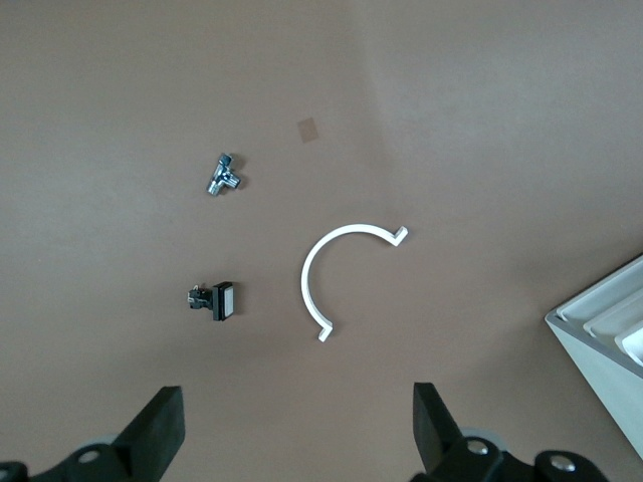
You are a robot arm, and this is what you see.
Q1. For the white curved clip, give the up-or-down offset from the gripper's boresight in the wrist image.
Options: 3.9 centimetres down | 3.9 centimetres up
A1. 3.9 centimetres up

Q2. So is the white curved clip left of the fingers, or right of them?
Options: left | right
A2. right

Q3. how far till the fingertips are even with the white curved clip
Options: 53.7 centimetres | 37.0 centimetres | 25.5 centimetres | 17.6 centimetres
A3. 37.0 centimetres

